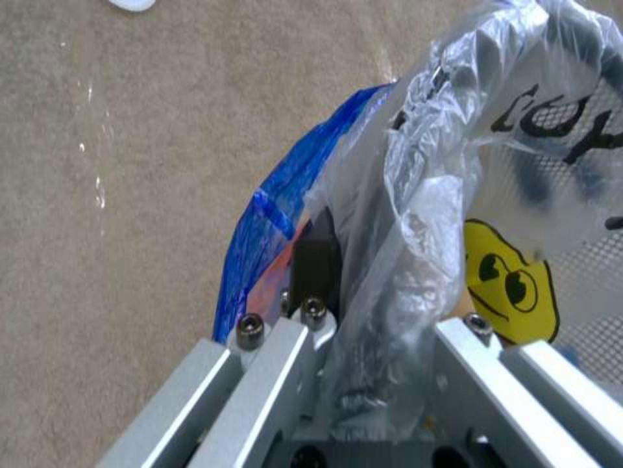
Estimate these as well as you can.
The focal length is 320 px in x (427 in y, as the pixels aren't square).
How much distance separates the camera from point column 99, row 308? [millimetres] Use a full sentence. Point column 99, row 308 has a depth from the camera of 360 mm.
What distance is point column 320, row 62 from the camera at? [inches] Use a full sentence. Seen from the camera, point column 320, row 62 lies at a depth of 23.5 in.
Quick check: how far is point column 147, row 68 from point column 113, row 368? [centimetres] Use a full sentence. In the real scene, point column 147, row 68 and point column 113, row 368 are separated by 31.3 cm, point to point.
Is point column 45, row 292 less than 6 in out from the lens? nope
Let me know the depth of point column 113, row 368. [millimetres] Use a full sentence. From where the picture was taken, point column 113, row 368 is about 347 mm away.
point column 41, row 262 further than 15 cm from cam yep
